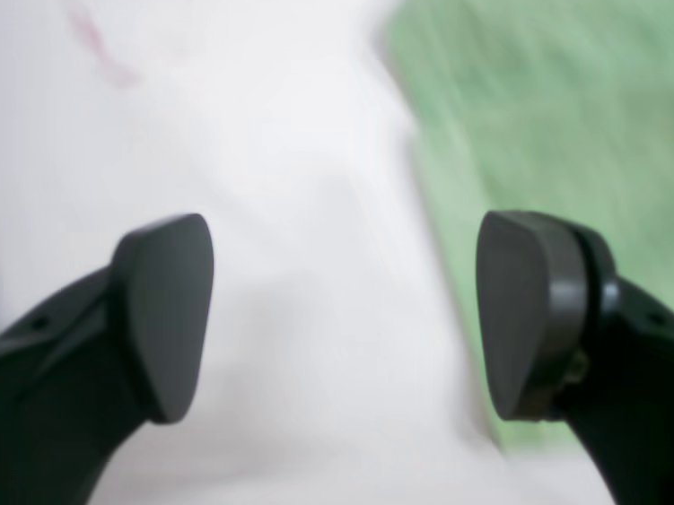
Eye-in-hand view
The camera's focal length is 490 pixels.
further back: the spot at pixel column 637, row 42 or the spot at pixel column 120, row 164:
the spot at pixel column 120, row 164
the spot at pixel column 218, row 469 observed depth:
28.2 cm
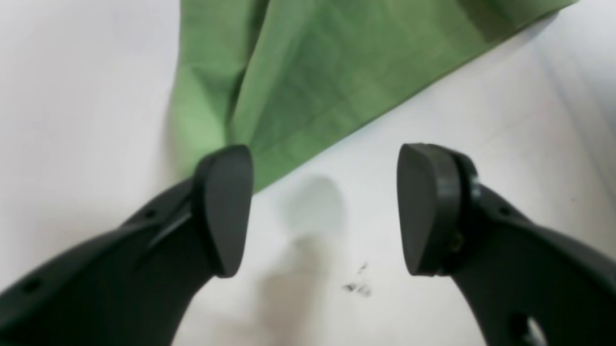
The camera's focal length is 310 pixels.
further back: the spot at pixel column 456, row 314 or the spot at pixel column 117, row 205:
the spot at pixel column 117, row 205
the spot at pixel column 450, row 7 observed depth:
18.6 cm
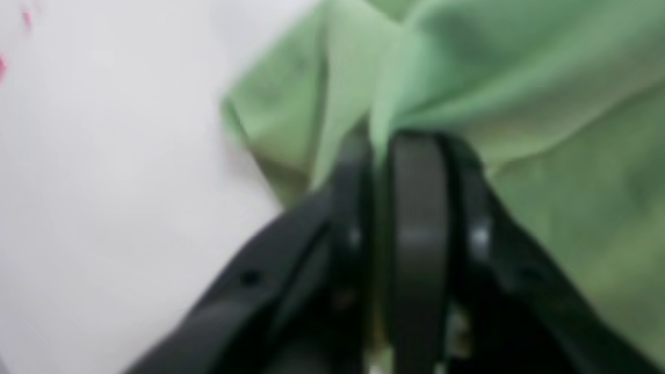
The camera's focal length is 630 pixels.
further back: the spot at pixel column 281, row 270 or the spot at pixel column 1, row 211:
the spot at pixel column 1, row 211
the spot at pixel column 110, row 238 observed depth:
33.2 cm
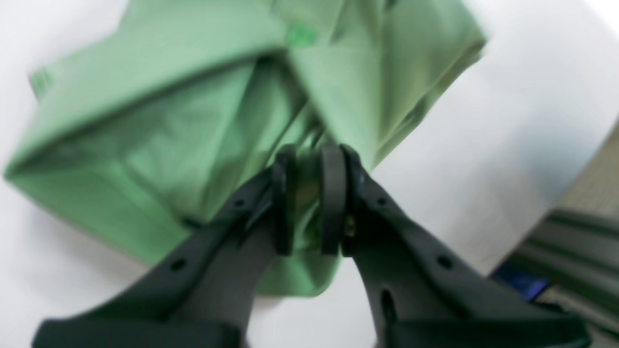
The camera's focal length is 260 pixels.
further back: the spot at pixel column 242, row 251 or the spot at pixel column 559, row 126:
the spot at pixel column 559, row 126
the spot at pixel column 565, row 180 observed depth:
19.6 cm
